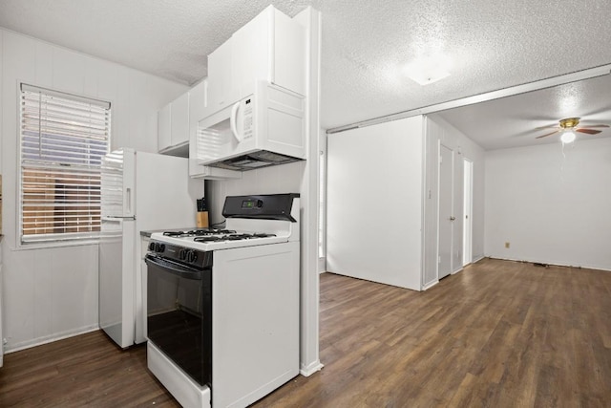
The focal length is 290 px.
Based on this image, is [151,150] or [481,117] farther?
[481,117]

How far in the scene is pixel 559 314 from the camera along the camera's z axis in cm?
312

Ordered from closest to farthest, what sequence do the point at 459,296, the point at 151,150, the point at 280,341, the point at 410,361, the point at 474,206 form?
the point at 280,341
the point at 410,361
the point at 151,150
the point at 459,296
the point at 474,206

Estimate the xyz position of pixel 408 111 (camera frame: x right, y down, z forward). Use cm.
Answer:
(141, -127, 399)

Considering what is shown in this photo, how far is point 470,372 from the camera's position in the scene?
6.63 feet

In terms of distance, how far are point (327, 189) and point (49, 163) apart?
11.8 ft

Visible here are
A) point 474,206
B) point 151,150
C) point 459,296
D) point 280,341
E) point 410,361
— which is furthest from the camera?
point 474,206

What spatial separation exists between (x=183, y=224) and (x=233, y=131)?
1.22 meters

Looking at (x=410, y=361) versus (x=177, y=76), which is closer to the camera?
(x=410, y=361)

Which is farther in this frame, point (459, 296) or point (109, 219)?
point (459, 296)

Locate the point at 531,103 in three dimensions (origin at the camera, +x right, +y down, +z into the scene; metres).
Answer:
(2.85, -1.26, 3.66)

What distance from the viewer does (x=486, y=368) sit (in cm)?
207

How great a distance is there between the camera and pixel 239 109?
181 cm

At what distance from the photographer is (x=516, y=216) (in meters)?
6.23

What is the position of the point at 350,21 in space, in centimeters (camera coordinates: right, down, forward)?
(33, -132, 210)

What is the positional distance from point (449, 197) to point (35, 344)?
524 centimetres

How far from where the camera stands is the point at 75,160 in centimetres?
258

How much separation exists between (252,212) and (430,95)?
2.68 meters

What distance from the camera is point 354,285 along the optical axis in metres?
4.19

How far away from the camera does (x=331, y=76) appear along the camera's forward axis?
119 inches

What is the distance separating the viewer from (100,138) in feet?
8.90

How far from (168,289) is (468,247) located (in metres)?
5.81

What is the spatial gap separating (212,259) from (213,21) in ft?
5.68
